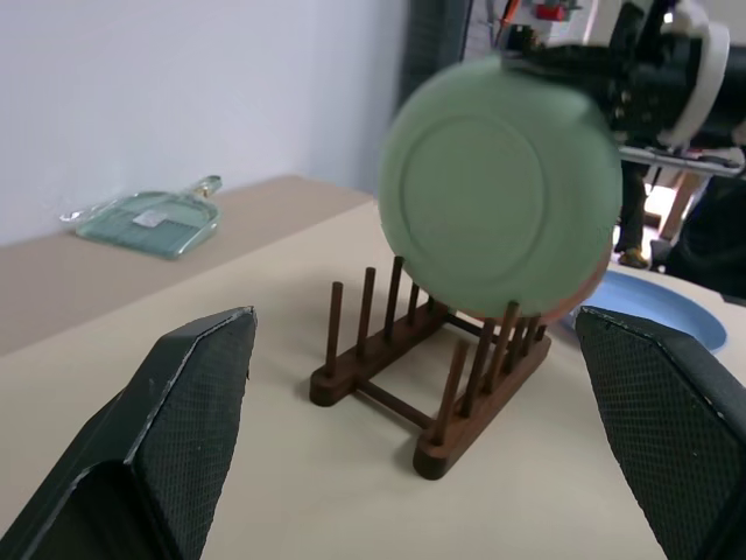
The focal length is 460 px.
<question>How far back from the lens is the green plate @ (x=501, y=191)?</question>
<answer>It's about 31.0 cm away.</answer>
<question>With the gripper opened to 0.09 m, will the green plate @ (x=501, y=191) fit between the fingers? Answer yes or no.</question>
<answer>No</answer>
